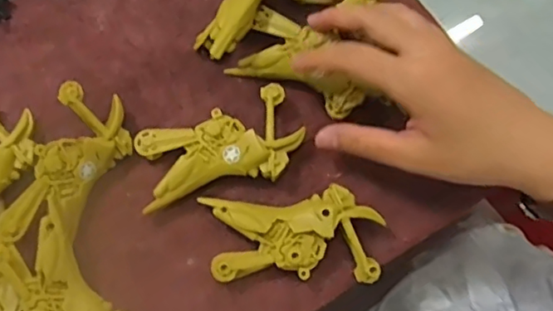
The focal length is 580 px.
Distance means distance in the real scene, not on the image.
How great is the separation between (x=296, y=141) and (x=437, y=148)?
3.39 inches

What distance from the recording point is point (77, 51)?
1.241 ft

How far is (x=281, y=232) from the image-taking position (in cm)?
34.6

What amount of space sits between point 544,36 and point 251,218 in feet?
0.783

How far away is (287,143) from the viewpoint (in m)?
0.359

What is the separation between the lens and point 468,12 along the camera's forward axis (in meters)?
0.406

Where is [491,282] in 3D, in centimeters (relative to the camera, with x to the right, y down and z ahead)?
(15.0, 8.7, 43.6)

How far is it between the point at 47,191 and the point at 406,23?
0.228m

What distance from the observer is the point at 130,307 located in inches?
13.70

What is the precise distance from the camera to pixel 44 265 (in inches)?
12.51

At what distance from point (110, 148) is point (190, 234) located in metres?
0.071

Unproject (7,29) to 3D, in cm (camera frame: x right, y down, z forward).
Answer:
(-18.2, -8.5, 37.5)

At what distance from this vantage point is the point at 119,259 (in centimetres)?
35.4

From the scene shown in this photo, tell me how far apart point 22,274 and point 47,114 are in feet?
0.337

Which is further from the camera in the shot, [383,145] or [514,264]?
[514,264]

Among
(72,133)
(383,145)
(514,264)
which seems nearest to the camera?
(383,145)

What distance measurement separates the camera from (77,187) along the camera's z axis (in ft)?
1.127

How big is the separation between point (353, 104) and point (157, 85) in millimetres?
128

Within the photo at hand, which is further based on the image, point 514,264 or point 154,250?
point 514,264

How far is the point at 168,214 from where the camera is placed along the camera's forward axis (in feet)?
1.178

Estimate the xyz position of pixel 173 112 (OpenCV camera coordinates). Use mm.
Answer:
(-68, -29, 376)

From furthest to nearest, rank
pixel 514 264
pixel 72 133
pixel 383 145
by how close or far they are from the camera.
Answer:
pixel 514 264, pixel 72 133, pixel 383 145
